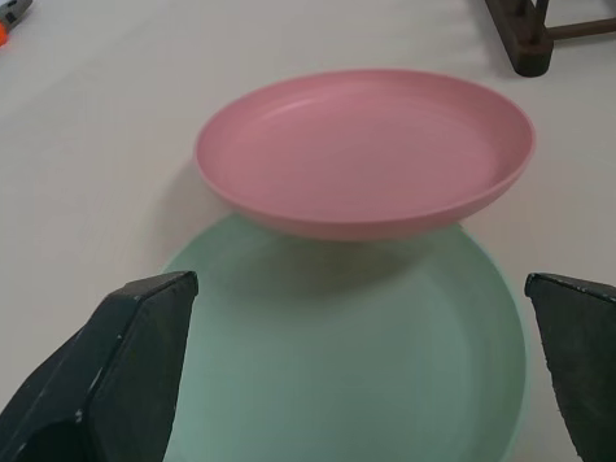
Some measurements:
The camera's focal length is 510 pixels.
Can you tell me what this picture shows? A pink plate rests partly over a light green plate on a pale surface, with dark gripper fingers on either side.
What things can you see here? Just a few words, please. Two plates, gripper fingers, part of a dark stand
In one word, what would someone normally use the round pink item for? Eating
Need depth of the pink plate at (x=365, y=153) from the camera. 29 centimetres.
What distance separates the pink plate at (x=365, y=153) from the spot at pixel (x=590, y=61)? 17 centimetres.
